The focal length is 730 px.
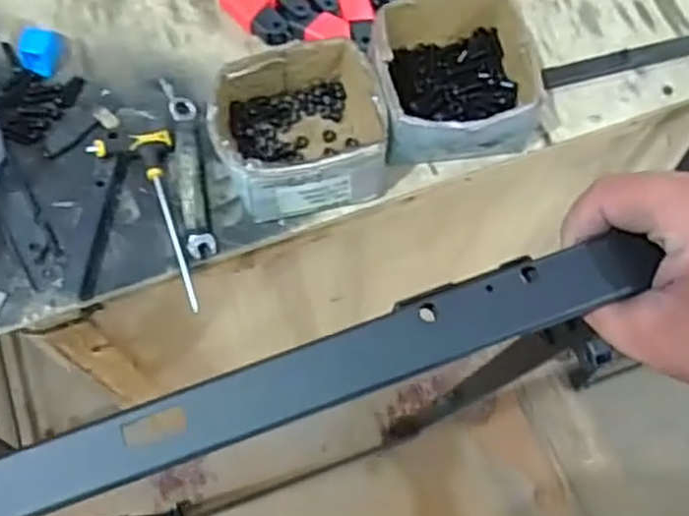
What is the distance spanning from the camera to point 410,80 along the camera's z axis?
793mm

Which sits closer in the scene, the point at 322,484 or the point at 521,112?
the point at 521,112

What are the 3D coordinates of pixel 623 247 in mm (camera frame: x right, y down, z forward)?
(130, -5, 354)

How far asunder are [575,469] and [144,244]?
1035 mm

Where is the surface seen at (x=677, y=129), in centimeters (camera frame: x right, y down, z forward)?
(40.0, -15.5, 91.9)

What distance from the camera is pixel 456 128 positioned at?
0.687 m

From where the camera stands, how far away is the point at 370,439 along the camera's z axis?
1416 millimetres

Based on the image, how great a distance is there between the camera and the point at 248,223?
731mm

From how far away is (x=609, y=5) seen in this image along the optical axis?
87.6cm

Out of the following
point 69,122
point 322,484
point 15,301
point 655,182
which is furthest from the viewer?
point 322,484

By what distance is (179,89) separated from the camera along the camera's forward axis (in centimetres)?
78.0

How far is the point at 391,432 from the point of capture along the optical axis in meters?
1.379

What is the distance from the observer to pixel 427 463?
1347 mm

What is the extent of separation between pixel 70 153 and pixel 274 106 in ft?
0.714

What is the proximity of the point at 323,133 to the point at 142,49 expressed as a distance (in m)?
0.234

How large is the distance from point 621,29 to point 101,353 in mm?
695

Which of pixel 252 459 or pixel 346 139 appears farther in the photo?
pixel 252 459

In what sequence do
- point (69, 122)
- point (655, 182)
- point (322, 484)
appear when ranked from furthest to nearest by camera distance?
point (322, 484)
point (69, 122)
point (655, 182)

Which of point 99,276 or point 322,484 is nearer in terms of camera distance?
point 99,276

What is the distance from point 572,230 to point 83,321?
523 mm

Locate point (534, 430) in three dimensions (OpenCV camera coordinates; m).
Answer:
(0.362, 0.331, 1.420)

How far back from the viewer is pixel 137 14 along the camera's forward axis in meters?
0.834

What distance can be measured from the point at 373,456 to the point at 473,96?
0.785m
